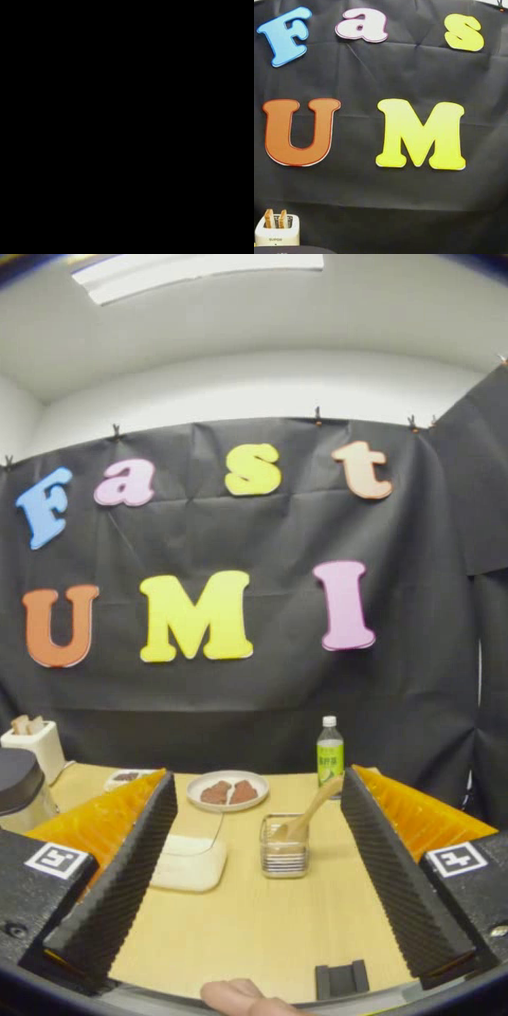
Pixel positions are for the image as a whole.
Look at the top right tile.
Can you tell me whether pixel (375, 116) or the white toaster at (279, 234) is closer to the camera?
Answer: white toaster at (279, 234)
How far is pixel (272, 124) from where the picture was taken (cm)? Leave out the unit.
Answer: 90.7
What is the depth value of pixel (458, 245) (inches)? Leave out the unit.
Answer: 32.5
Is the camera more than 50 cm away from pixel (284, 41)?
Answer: Yes
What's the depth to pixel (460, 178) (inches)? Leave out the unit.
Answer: 34.8
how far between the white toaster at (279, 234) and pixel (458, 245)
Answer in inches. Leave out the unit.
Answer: 26.8
